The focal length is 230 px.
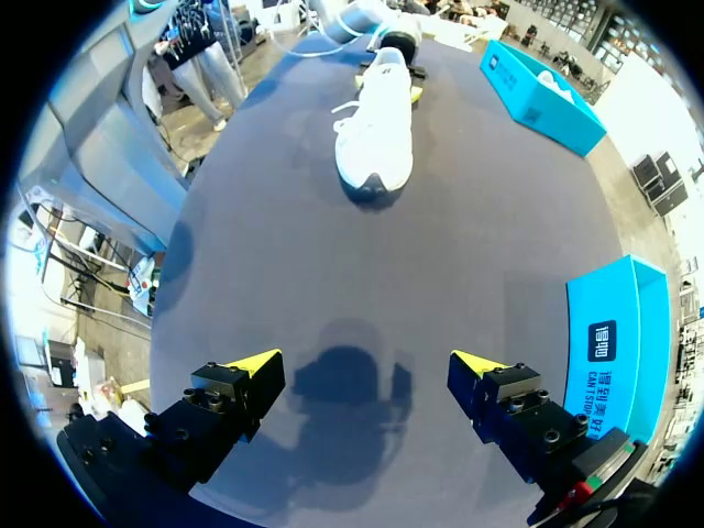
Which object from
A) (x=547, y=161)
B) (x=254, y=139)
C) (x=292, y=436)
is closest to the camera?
(x=292, y=436)

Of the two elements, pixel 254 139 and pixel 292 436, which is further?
pixel 254 139

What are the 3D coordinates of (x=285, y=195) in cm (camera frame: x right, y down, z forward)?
(-11.3, -10.3, 29.3)

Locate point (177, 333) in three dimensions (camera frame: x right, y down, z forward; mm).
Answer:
(-258, 86, 227)

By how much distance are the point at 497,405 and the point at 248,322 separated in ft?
0.850

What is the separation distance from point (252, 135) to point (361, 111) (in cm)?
21.9

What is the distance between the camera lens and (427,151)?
1.083 ft

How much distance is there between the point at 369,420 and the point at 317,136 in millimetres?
410

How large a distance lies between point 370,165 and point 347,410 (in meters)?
0.274

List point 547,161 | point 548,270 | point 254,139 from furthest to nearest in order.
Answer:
point 547,161 > point 254,139 > point 548,270

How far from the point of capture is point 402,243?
0.280 metres

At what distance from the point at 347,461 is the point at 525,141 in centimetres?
66.3

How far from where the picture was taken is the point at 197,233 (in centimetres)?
26.9

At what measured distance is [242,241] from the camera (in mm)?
270

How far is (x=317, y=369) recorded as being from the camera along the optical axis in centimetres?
23.3

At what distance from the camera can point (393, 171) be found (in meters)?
0.247

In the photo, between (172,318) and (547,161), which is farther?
(547,161)

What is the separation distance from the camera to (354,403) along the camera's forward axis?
0.734ft

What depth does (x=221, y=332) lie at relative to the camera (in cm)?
23.5

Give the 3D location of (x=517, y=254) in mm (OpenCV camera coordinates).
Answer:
(218, -23, 285)

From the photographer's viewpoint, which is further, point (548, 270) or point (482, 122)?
point (482, 122)

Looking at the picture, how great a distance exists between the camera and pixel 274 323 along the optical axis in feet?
0.800

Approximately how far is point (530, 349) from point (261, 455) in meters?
0.377
